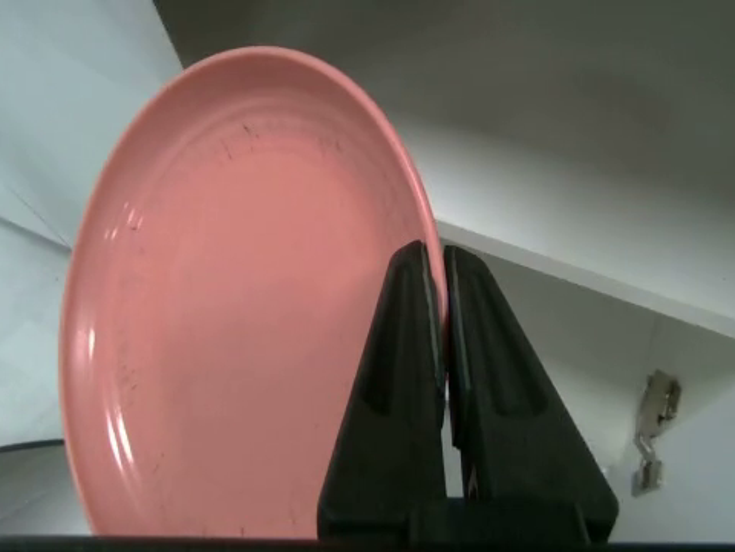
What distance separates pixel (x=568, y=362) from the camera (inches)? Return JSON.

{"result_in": 21.0}

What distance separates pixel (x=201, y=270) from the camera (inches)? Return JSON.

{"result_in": 7.6}

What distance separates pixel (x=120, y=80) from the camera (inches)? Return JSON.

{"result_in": 11.7}

